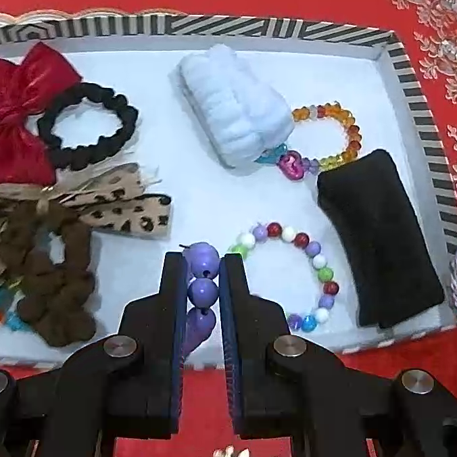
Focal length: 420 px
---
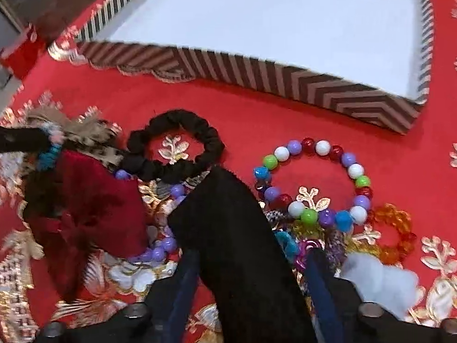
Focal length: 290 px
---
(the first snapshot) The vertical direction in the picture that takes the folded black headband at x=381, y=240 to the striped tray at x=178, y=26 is up.
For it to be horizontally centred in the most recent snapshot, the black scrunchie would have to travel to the right.
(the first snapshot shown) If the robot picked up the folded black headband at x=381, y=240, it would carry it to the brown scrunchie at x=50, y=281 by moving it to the left in the frame.
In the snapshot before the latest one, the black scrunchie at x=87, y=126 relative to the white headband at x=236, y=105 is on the left.
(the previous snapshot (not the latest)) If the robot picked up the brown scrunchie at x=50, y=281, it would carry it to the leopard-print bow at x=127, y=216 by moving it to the right in the frame.
